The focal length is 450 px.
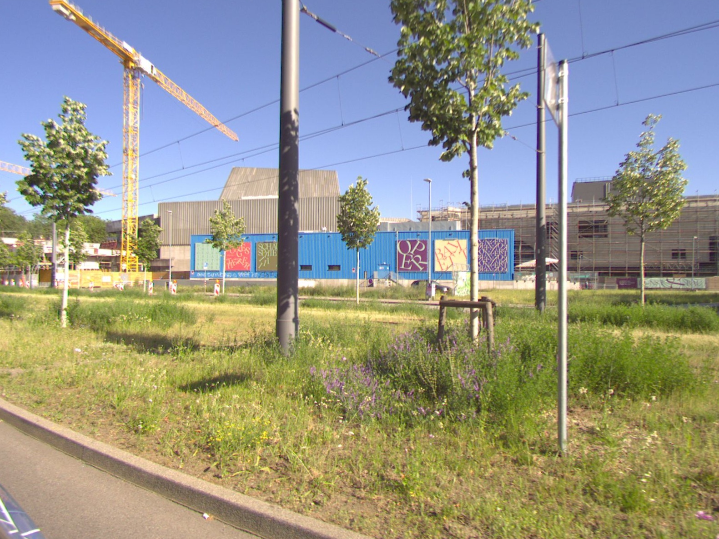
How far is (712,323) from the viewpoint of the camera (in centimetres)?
1099

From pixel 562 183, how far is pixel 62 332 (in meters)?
11.1

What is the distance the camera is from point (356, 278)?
65.4 meters

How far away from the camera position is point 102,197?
12.1 meters

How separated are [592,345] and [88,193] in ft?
42.0

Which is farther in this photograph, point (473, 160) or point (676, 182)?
point (676, 182)

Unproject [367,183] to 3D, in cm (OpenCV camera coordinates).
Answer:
(39, -398, 2161)

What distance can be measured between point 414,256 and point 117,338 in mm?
55030

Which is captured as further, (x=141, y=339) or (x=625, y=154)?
(x=625, y=154)

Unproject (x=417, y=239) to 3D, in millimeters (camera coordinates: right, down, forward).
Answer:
(8092, -4117, 63647)

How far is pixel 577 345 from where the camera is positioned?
211 inches

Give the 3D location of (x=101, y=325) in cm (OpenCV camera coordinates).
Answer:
(-674, 141, 1176)

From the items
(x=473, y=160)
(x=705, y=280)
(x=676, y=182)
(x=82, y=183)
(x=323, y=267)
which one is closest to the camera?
(x=473, y=160)

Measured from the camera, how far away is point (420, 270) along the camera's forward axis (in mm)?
63332

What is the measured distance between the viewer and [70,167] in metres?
11.9

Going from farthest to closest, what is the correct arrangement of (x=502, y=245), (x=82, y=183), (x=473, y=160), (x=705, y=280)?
(x=705, y=280), (x=502, y=245), (x=82, y=183), (x=473, y=160)

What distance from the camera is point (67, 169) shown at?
11948mm

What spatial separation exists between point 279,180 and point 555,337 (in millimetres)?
4646

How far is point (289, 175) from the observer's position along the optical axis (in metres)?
7.18

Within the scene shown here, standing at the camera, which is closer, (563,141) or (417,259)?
(563,141)

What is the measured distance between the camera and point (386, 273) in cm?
6452

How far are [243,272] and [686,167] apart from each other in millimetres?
62214

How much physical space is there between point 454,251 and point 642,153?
48418 millimetres
